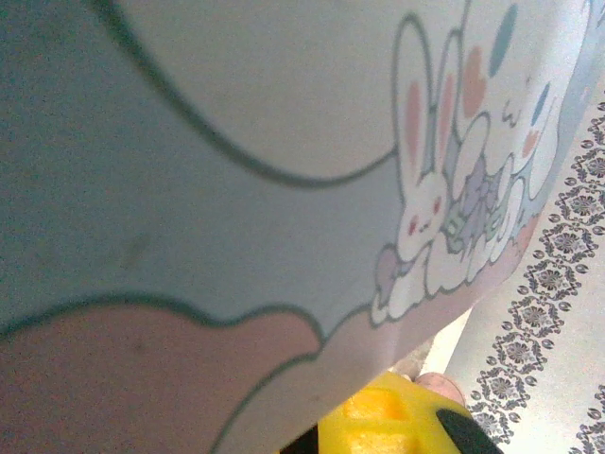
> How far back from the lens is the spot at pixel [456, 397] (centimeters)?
It's 36.4 cm away.
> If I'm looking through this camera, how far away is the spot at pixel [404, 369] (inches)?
Roughly 14.0 in.
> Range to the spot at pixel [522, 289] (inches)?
The camera is 22.2 in from the spot at pixel [522, 289].
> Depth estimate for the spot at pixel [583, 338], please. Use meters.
Depth: 0.513 m.
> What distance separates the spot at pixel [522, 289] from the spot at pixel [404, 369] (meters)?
0.322 m or so.
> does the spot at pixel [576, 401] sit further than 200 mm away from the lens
yes
